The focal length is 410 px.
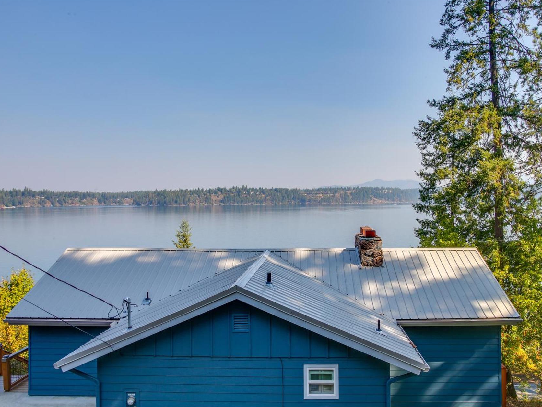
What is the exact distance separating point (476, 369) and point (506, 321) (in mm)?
1386

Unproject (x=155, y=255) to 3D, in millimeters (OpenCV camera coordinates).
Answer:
(-3485, 1580, 12436)

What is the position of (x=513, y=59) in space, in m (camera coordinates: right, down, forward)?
(9.16, -5.41, 15.58)

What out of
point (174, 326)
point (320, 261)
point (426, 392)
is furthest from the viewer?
point (320, 261)

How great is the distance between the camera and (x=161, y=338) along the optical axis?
24.7ft

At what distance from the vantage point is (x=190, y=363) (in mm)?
7513

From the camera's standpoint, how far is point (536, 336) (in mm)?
13143

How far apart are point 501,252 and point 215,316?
37.3 ft

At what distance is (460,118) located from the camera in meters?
15.2

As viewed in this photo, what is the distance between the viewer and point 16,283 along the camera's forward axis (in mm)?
24730

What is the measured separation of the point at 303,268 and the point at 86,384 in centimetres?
624

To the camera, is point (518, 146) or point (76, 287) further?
point (518, 146)

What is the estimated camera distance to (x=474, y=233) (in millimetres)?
15760

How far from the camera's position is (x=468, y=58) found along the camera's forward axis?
15567mm

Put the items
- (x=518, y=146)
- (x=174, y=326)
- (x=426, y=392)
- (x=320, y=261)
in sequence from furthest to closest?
(x=518, y=146) > (x=320, y=261) > (x=426, y=392) > (x=174, y=326)

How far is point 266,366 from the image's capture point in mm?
7497

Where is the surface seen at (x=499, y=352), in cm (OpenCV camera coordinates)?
(535, 349, 973)

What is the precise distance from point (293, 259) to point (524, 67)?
11297mm

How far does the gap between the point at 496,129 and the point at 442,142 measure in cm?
189

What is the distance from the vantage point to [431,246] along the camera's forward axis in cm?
1569

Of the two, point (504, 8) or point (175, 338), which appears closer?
point (175, 338)

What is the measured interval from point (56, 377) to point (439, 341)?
9438mm
